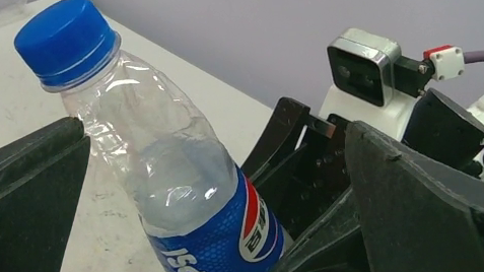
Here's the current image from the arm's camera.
- Is this statement false or true: the round blue cap at (65, 42) is not to the right of the blue-labelled bottle at (214, 233)?
- true
- If the round blue cap at (65, 42) is going to bump into the blue-labelled bottle at (214, 233) by moving sideways, it has to move which way in the picture, left or right?
- right
